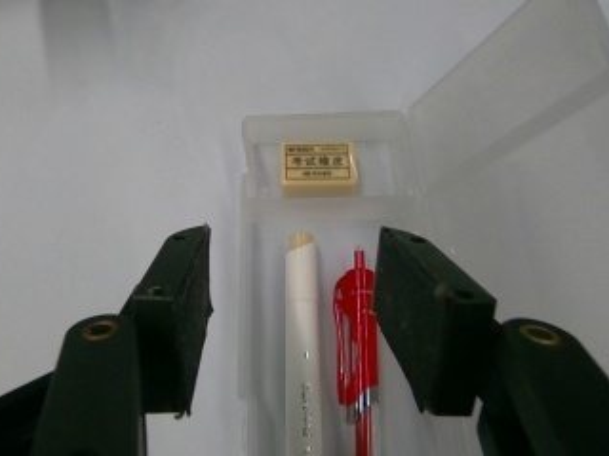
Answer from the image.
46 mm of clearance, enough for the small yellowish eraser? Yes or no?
yes
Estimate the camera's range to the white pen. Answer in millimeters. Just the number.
152
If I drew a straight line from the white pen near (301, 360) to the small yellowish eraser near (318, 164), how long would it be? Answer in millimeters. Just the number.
81
